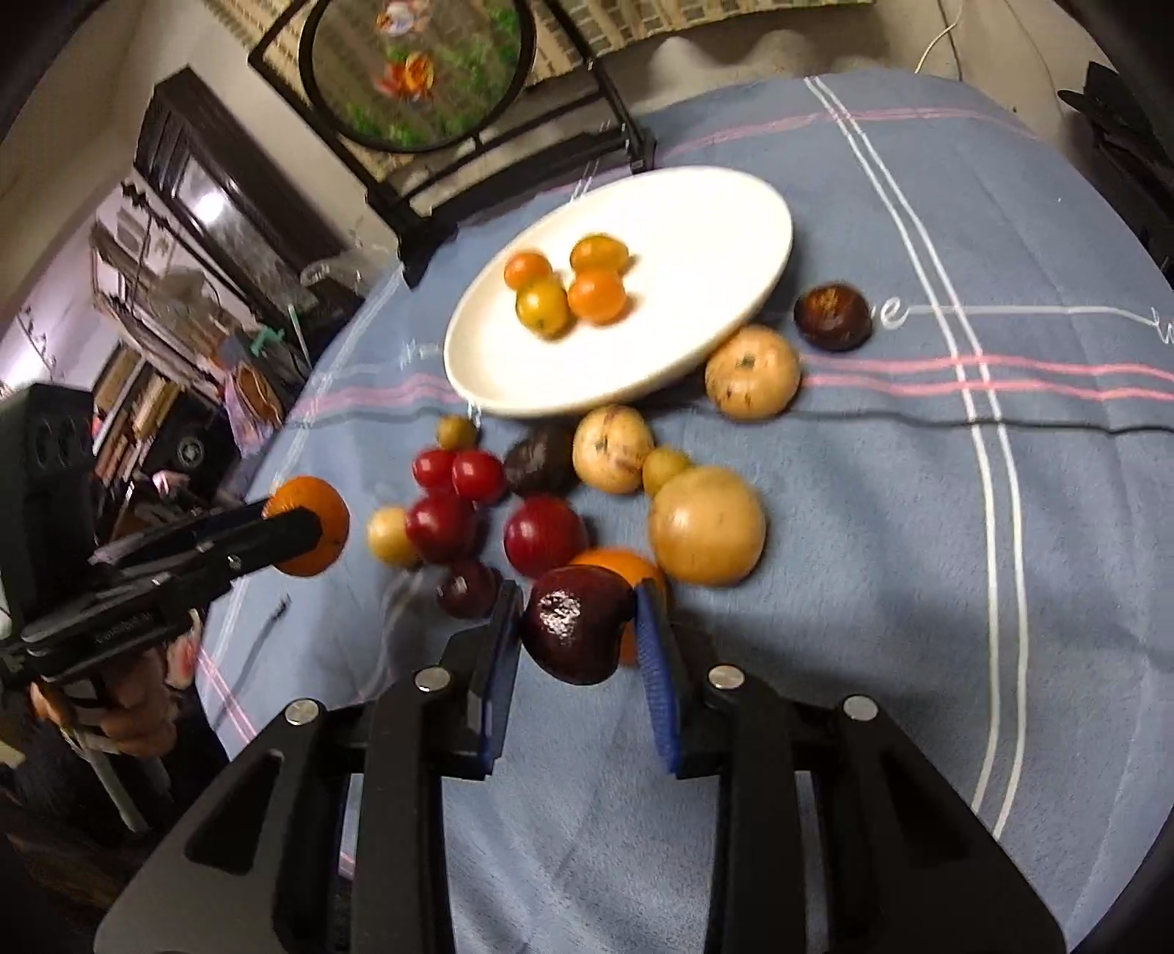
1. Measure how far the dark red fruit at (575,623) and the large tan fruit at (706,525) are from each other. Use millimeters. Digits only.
71
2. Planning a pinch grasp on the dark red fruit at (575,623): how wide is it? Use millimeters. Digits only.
25
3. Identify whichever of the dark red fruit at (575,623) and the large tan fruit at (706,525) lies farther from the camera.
large tan fruit
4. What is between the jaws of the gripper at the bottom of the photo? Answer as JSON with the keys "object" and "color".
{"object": "round shiny fruit-like item", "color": "dark reddish brown"}
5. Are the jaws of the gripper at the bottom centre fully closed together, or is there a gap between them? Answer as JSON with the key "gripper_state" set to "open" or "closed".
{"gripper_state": "open"}
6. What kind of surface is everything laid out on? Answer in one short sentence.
The things are on a surface covered with a blue-grey cloth with white and pink stripes.
